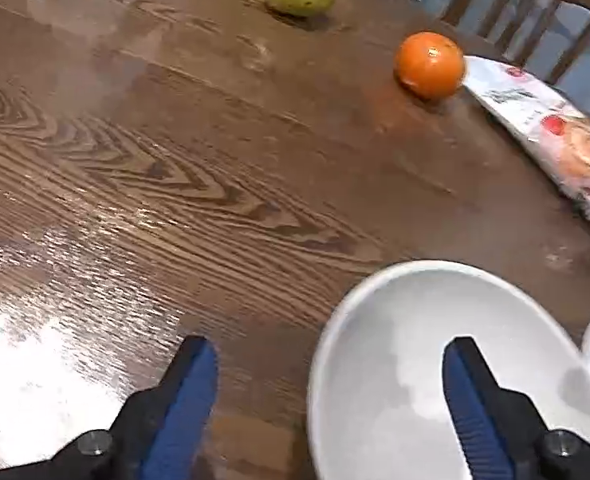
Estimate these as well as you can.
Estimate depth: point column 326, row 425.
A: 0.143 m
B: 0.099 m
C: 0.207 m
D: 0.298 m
A: 0.143 m

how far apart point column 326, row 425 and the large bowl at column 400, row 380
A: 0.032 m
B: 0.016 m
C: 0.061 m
C: 0.061 m

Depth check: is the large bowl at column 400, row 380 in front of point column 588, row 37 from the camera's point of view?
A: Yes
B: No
A: Yes

